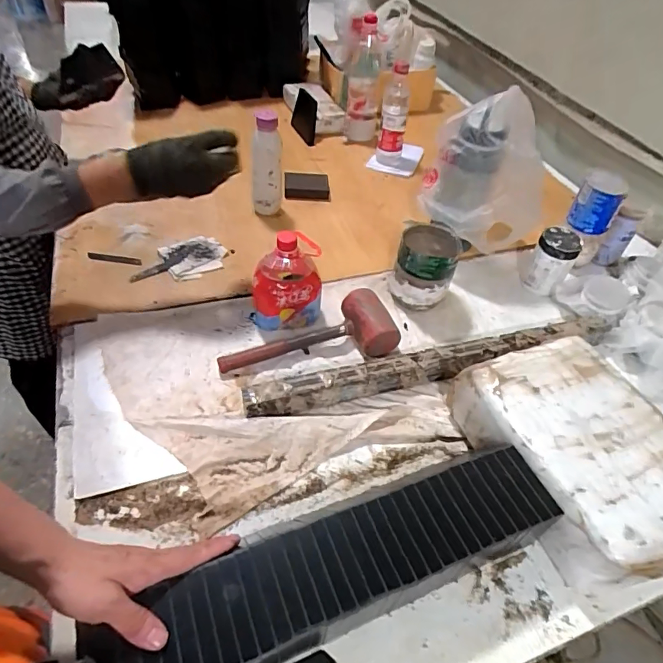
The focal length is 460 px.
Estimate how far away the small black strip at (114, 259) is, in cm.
82.9
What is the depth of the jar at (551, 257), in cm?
86.5
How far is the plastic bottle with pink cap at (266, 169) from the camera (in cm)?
91.5
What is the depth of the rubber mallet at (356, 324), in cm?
70.6
